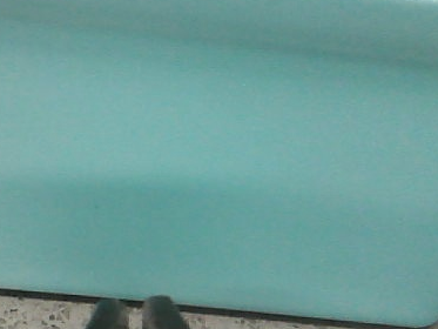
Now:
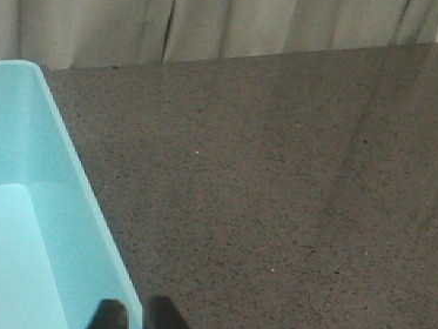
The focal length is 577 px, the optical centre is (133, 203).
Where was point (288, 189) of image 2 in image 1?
out of view
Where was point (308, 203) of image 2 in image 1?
out of view
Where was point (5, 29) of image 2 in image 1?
out of view
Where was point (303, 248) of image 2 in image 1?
out of view
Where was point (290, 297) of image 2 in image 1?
out of view
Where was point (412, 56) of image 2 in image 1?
out of view
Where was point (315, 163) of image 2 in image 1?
out of view
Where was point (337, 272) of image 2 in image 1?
out of view
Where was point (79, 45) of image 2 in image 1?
out of view
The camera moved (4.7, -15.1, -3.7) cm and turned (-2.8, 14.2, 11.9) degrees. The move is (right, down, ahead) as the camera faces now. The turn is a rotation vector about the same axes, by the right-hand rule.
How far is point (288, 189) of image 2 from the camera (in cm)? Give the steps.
Match in image 1: out of view, so can't triangulate
Estimated depth ≈ 50.0 cm
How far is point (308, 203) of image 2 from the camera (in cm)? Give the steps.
Match in image 1: out of view, so can't triangulate
Estimated depth ≈ 48.5 cm
